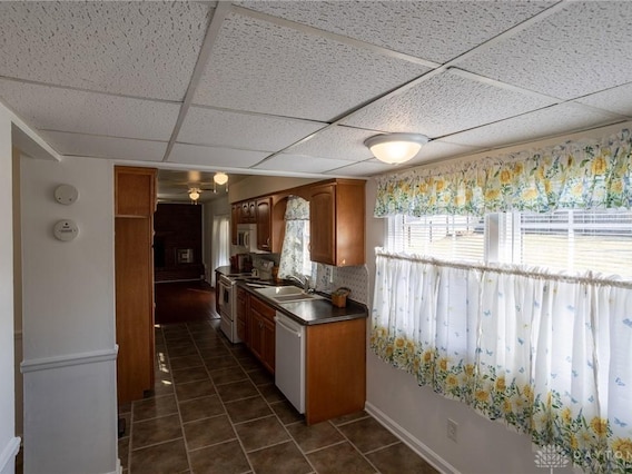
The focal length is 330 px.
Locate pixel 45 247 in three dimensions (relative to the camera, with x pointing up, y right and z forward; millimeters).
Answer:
(-65, -1655, 1936)

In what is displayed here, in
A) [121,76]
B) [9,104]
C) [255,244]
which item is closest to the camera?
[121,76]

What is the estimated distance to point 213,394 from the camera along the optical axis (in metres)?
3.38

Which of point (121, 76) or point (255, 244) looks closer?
point (121, 76)

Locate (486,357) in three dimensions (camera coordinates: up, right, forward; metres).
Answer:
(-0.72, 1.01, 2.00)

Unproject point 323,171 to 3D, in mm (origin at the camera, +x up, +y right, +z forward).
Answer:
(544, 57, 2751)

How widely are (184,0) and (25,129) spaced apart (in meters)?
1.21

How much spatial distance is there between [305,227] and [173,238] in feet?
22.3

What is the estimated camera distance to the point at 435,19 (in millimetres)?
711

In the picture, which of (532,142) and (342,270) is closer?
(532,142)

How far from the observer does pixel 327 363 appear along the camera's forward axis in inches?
116

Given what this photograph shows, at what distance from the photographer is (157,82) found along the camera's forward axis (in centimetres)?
99

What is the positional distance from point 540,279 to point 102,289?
2562mm

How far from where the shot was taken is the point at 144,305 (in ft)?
10.5

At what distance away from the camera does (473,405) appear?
6.75ft

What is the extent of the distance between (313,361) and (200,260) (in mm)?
8068

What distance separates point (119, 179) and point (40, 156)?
727 millimetres

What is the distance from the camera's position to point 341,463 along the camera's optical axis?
243cm

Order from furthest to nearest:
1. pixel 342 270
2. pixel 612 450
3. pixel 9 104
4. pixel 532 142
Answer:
pixel 342 270
pixel 532 142
pixel 612 450
pixel 9 104

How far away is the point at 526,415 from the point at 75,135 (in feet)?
8.94

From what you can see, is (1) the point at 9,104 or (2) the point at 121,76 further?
(1) the point at 9,104

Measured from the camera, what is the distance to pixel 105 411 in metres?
2.08

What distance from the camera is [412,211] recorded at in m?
2.48
